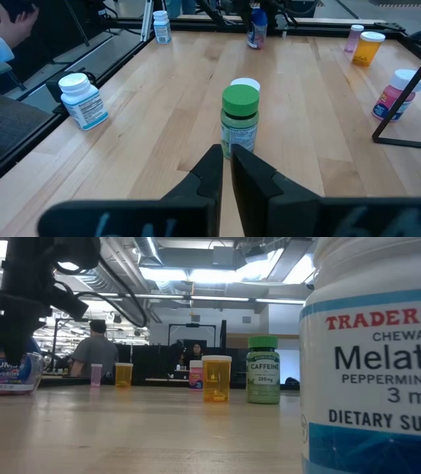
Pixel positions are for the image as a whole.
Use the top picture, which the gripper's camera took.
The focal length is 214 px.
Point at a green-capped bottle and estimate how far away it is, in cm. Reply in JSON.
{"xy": [240, 125], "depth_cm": 25.0}
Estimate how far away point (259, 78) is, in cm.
46.5
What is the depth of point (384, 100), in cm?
33.6
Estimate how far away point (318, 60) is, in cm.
52.1
